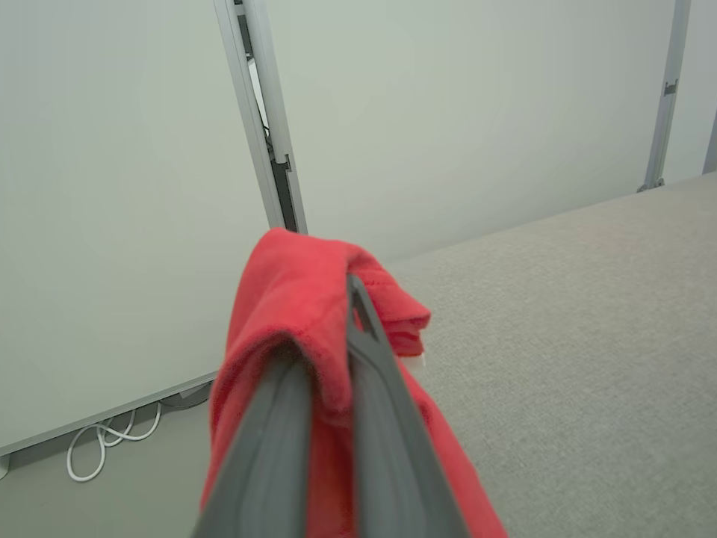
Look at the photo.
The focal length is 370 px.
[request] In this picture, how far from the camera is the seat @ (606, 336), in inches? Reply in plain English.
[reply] In this image, the depth of the seat @ (606, 336) is roughly 13.0 inches.
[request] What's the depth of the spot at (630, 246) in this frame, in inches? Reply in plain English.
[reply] The spot at (630, 246) sits 18.3 inches from the camera.
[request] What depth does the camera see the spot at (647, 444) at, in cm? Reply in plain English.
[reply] The spot at (647, 444) sits 24.3 centimetres from the camera.
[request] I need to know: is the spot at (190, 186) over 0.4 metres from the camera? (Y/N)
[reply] Y
